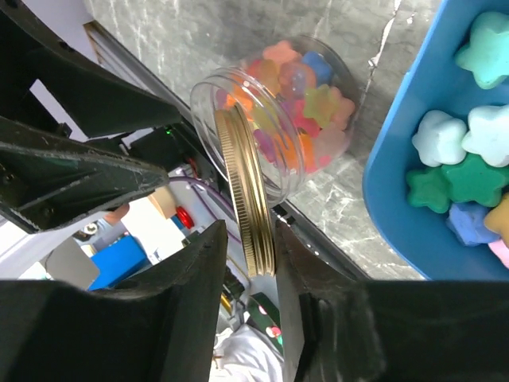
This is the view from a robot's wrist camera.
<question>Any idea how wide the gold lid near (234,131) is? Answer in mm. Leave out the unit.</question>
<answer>12</answer>
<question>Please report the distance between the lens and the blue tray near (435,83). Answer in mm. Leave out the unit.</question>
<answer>112</answer>
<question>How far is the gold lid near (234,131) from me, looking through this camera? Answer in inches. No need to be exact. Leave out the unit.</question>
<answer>5</answer>
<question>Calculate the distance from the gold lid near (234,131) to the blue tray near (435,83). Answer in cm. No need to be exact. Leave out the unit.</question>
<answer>8</answer>
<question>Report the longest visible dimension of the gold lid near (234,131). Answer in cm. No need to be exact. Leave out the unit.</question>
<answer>7</answer>
